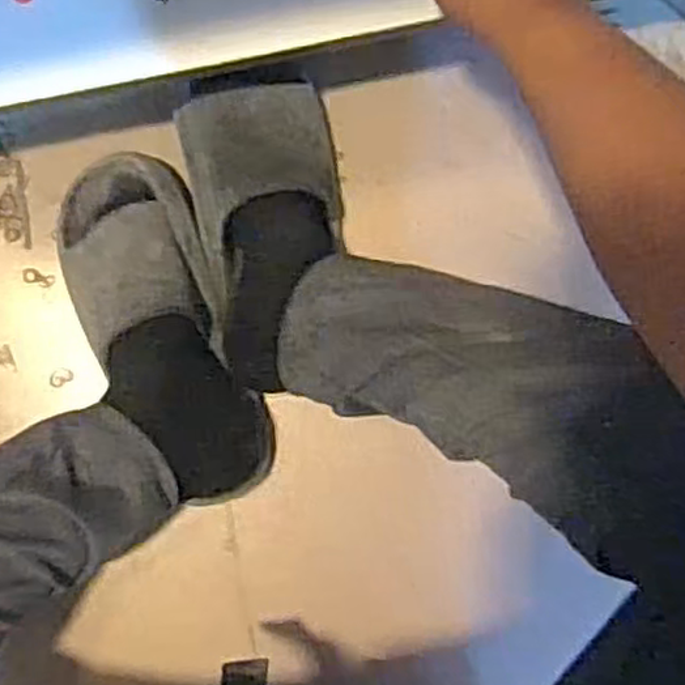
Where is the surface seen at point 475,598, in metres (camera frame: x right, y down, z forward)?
(0.101, 0.201, 0.745)

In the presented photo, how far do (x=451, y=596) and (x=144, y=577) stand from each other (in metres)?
0.247

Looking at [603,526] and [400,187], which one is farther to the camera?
[400,187]

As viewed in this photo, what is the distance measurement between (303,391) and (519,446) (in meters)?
0.161

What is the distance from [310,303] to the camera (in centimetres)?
61.4

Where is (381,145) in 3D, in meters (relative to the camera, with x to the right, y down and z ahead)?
(0.031, -0.167, 0.744)

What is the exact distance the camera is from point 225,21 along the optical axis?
58.3cm

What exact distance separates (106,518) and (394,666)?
0.962 ft

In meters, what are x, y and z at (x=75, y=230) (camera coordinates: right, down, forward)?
(-0.216, -0.090, 0.688)

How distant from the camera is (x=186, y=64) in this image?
58.9 cm

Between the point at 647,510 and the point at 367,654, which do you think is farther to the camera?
the point at 367,654

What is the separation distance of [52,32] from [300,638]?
1.641ft

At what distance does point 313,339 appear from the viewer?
2.029ft

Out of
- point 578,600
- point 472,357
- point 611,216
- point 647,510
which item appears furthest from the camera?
point 578,600

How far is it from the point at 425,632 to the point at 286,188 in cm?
37.4

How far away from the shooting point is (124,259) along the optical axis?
637 millimetres

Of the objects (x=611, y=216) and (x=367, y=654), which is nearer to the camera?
(x=611, y=216)

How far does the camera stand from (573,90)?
0.419 m

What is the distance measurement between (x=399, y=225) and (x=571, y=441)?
284mm

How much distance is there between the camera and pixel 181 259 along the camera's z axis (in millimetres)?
665

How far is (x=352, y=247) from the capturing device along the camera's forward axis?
2.471 feet

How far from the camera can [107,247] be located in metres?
0.648

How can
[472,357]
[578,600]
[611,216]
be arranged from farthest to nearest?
1. [578,600]
2. [472,357]
3. [611,216]
